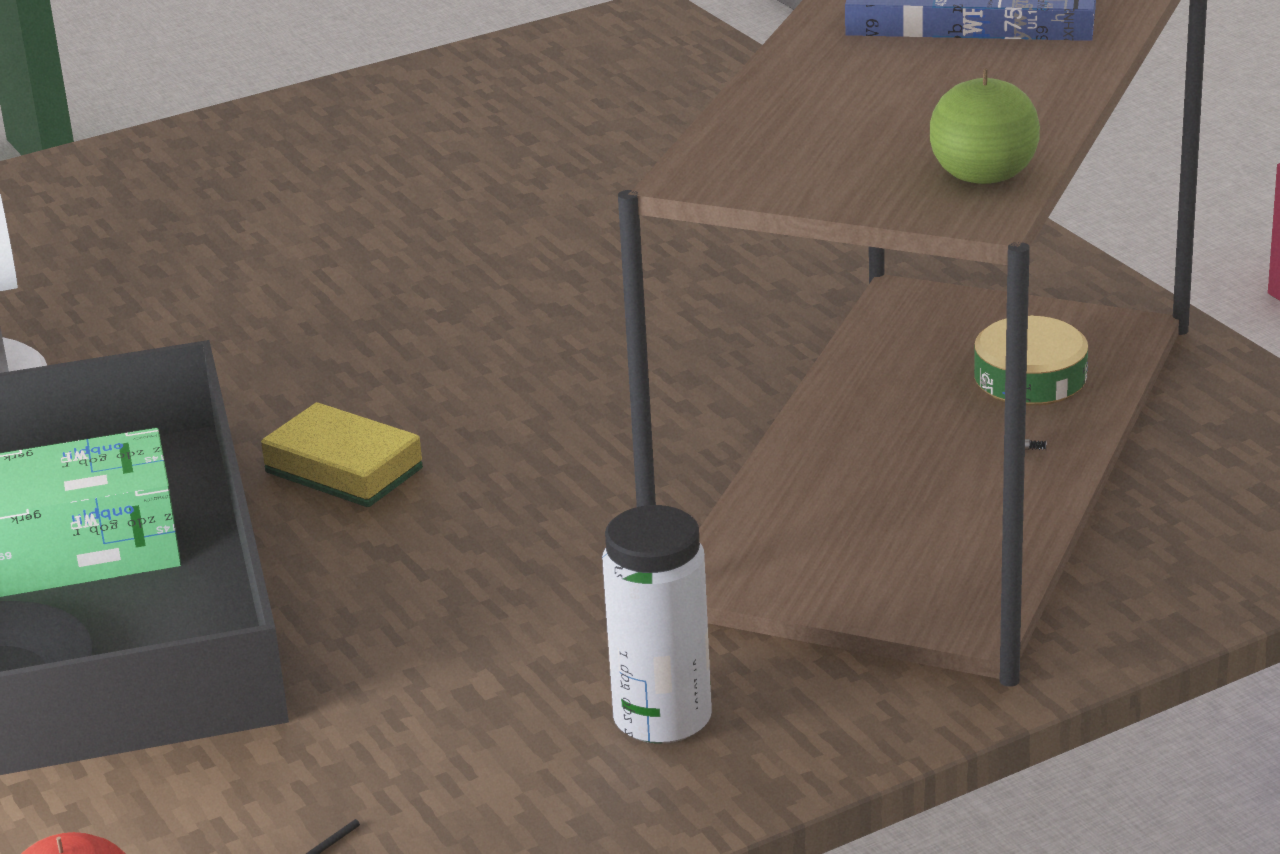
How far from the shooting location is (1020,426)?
171.4 cm

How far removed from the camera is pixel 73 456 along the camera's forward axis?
1.970 m

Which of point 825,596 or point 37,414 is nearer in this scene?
point 825,596

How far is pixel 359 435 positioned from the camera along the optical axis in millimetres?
2074

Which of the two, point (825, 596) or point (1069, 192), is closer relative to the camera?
point (825, 596)

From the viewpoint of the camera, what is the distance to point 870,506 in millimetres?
1984

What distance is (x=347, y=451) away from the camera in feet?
6.743

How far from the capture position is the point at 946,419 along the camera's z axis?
6.831 ft

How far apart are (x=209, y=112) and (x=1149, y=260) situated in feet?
6.094

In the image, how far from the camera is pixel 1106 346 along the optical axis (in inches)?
85.21

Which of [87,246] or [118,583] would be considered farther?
[87,246]

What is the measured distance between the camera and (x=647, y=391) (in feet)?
5.949

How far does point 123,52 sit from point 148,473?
3.177 metres

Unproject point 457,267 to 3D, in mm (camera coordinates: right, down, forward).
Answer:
(-155, -135, 2364)

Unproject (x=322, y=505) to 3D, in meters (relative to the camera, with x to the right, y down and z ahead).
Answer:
(-0.233, 0.058, 2.047)

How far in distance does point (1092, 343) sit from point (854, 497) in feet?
0.946

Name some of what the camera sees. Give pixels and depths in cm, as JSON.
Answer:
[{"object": "can", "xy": [1046, 360], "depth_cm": 208.0}, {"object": "jar", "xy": [657, 624], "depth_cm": 172.6}]

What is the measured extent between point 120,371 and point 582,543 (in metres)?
0.392
